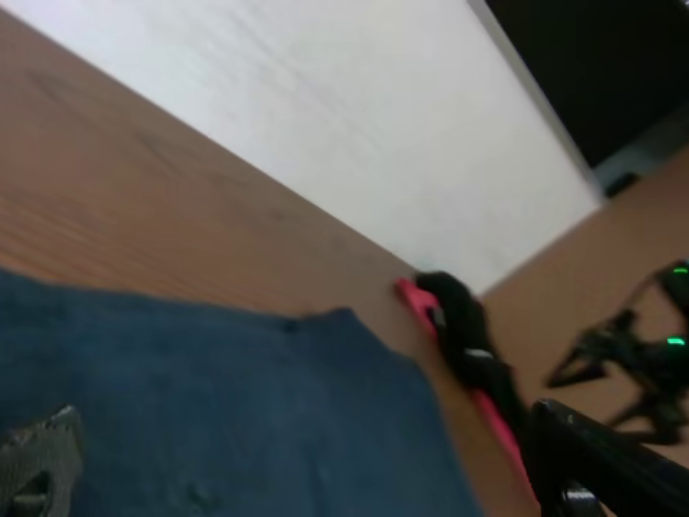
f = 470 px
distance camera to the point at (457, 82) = 67.8 centimetres.
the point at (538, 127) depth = 79.1 centimetres.
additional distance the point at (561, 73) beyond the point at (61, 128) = 36.3 centimetres.
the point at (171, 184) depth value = 45.9 centimetres.
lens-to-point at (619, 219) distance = 95.8 centimetres.
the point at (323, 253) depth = 65.6 centimetres.
